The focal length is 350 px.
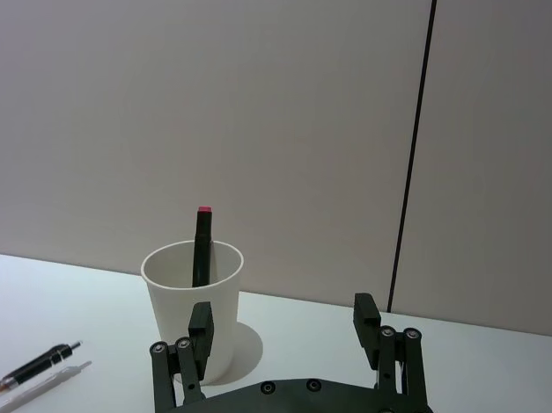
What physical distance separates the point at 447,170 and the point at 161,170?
32.2cm

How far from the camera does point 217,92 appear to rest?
376 mm

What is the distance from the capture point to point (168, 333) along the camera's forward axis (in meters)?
0.282

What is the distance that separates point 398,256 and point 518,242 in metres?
0.116

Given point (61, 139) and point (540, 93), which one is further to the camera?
point (61, 139)

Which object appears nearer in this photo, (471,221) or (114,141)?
(471,221)

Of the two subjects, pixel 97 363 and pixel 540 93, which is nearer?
pixel 540 93

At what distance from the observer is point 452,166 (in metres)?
0.337

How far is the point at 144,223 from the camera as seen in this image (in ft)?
1.506

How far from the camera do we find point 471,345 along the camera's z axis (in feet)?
1.158

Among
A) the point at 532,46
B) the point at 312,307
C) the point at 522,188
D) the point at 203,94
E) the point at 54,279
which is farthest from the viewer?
the point at 54,279

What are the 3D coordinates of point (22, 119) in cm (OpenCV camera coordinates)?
(-33.1, -11.5, 44.8)

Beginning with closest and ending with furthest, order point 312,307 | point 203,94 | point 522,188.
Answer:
point 522,188 → point 203,94 → point 312,307

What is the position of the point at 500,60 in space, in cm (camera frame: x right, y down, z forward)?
(19.4, -12.7, 29.8)

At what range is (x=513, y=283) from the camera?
1.176 ft

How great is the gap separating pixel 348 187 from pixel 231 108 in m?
0.153

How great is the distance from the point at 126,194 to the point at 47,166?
121 millimetres

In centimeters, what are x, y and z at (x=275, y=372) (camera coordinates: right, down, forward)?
(-0.1, 15.7, 32.6)

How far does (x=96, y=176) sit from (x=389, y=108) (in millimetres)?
370

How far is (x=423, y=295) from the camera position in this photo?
1.277 feet

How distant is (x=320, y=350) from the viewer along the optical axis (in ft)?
1.149

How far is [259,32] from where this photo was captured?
0.345 meters

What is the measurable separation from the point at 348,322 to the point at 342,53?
0.935ft
